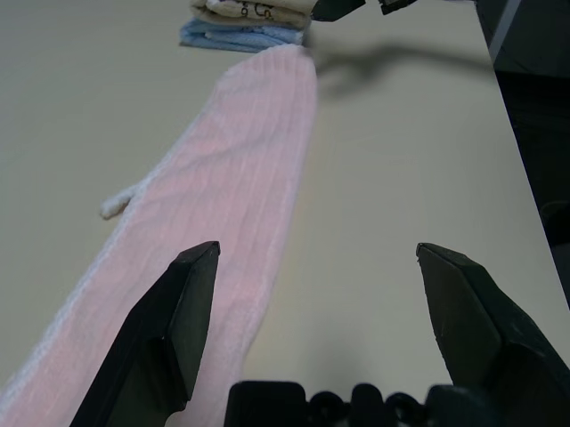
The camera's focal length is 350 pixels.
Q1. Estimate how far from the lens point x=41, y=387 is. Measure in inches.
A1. 7.3 in

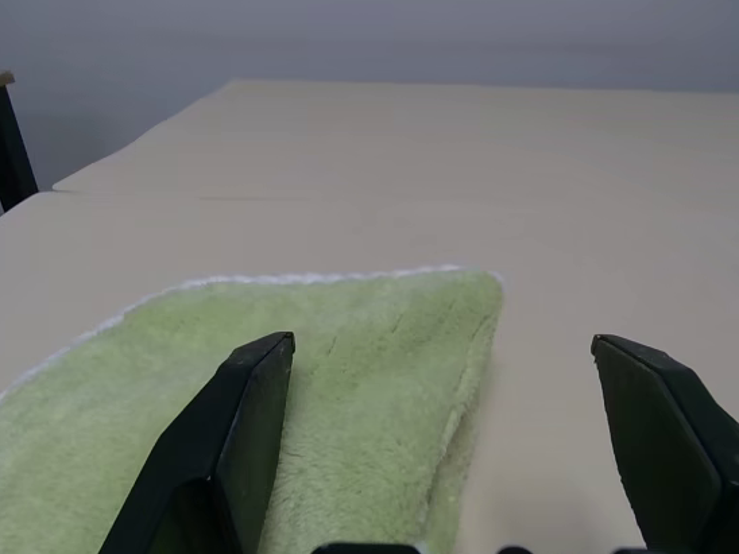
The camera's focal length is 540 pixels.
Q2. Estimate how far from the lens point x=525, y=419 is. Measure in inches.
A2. 8.4 in

